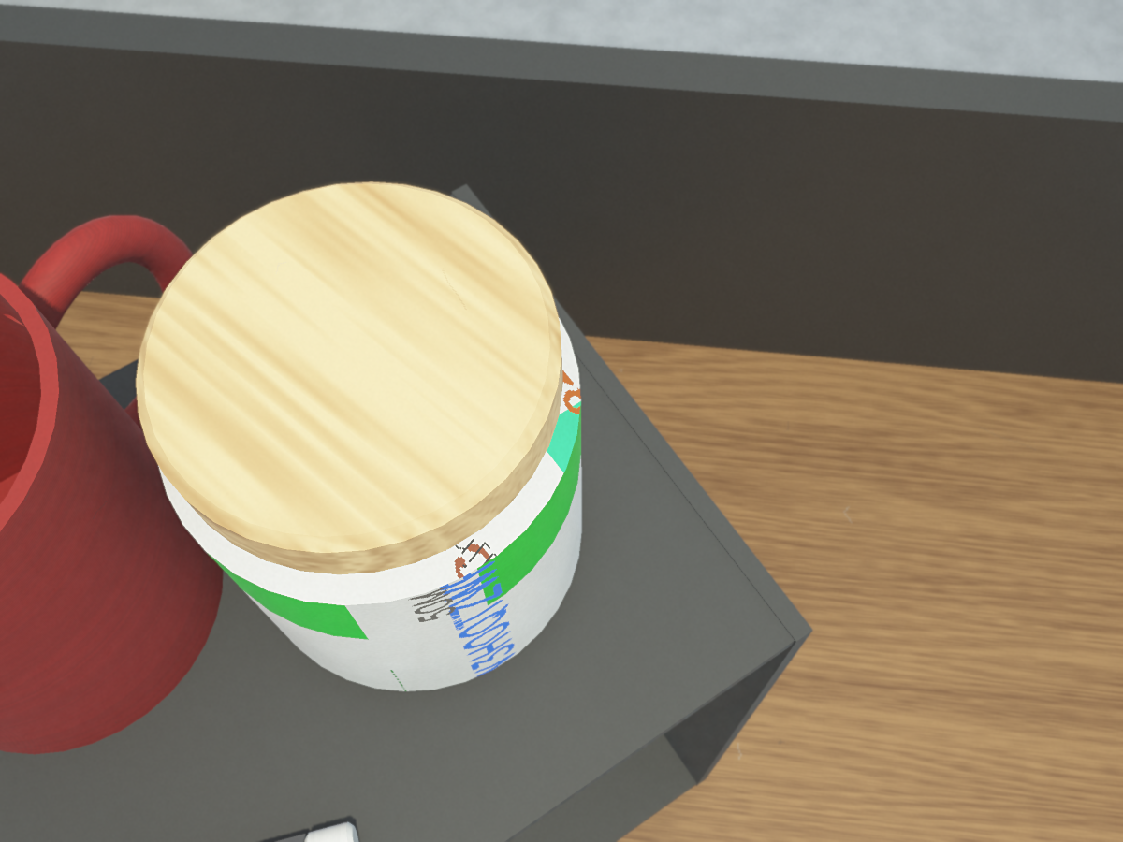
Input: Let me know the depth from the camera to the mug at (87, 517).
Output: 19.4 centimetres.
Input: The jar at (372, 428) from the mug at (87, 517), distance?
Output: 6.0 centimetres.
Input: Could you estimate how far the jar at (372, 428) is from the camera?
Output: 17.7 centimetres.
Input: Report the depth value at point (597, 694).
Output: 25.0 centimetres.
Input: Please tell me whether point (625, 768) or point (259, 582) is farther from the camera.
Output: Point (625, 768).
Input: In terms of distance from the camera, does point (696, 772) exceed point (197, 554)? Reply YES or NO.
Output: YES.
